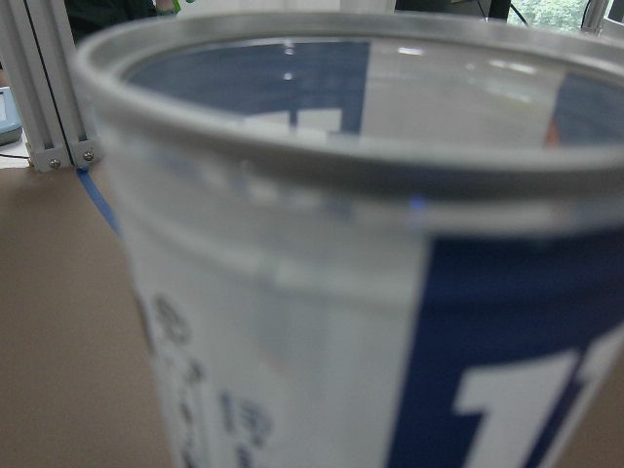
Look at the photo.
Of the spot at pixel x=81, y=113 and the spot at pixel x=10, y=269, the spot at pixel x=81, y=113 is higher.
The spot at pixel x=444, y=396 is ten centimetres above the work surface.
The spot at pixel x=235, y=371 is eleven centimetres above the work surface.
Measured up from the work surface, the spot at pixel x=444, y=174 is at sixteen centimetres.
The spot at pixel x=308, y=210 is sixteen centimetres above the work surface.
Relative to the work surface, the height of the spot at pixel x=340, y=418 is eleven centimetres.
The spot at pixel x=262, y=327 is thirteen centimetres above the work surface.
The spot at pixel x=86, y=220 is zero centimetres above the work surface.
